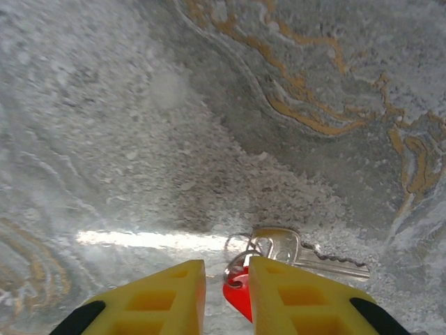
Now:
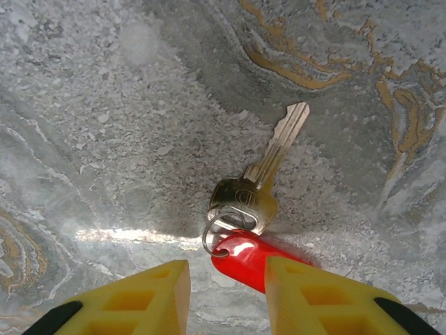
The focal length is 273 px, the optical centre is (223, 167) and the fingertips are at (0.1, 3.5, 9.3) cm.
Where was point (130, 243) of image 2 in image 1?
[150, 268]
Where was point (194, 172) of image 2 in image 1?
[214, 207]
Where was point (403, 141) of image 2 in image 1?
[411, 183]
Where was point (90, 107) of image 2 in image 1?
[120, 146]
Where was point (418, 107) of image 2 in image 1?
[426, 153]
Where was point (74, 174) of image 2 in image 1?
[101, 205]
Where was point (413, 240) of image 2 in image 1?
[418, 273]
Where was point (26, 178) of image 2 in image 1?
[56, 207]
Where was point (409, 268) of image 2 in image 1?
[414, 299]
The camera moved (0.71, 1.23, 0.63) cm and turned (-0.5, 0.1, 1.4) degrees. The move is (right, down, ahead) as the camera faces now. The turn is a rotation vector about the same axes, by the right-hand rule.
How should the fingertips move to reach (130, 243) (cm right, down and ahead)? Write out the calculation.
Same point in image 1: (150, 268)
Lens distortion: small
Without the rotation = (150, 268) rotated by (0.5, -0.1, -1.4) degrees = (152, 267)
Disparity in y = 267 - 243 = 24 px
Pixels from centre = 267 - 167 = 100 px
Depth = (focal length * move down - pixels from centre * move ahead) / disparity = (273 * 1.23 - 100 * 0.63) / 24 = (335.79 - 63) / 24 = 272.79 / 24 = 11.4 cm
Right of the camera = (x - centre x) * depth / focal length = (130 - 223) * 11.4 / 273 = -3.9 cm
Down from the camera = (y - centre y) * depth / focal length = (243 - 167) * 11.4 / 273 = 3.2 cm
Offset = (right, down, depth) - fingertips = (-3.9, 3.2, 11.4) - (0.1, 3.5, 9.3) = (-4.0, -0.3, 2.1) cm
Between the fingers? no
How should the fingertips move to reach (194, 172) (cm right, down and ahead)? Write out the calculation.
Same point in image 1: (214, 207)
Lens distortion: small
Without the rotation = (214, 207) rotated by (0.5, -0.1, -1.4) degrees = (214, 205)
Disparity in y = 205 - 172 = 33 px
Pixels from centre = 205 - 167 = 38 px
Depth = (focal length * move down - pixels from centre * move ahead) / disparity = (273 * 1.23 - 38 * 0.63) / 33 = (335.79 - 23.94) / 33 = 311.85 / 33 = 9.5 cm
Right of the camera = (x - centre x) * depth / focal length = (194 - 223) * 9.5 / 273 = -1.0 cm
Down from the camera = (y - centre y) * depth / focal length = (172 - 167) * 9.5 / 273 = 0.2 cm
Offset = (right, down, depth) - fingertips = (-1.0, 0.2, 9.5) - (0.1, 3.5, 9.3) = (-1.1, -3.3, 0.2) cm
Between the fingers? no
